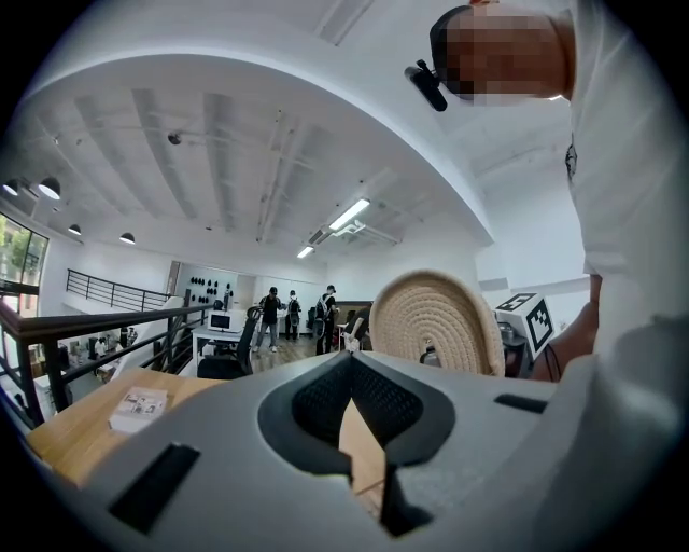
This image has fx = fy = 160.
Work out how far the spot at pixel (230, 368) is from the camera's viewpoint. I'd say 1.38m.
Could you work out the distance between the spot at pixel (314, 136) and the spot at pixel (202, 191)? Somewhere around 3.31m.
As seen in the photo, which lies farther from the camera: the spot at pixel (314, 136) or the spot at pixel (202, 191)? Probably the spot at pixel (202, 191).
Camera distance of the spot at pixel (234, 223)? 4.60m, roughly.
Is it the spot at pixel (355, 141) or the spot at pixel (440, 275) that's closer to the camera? Should be the spot at pixel (440, 275).
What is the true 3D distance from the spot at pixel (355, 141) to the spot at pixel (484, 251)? It comes to 2.38m.
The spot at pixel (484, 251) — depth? Approximately 1.99m.
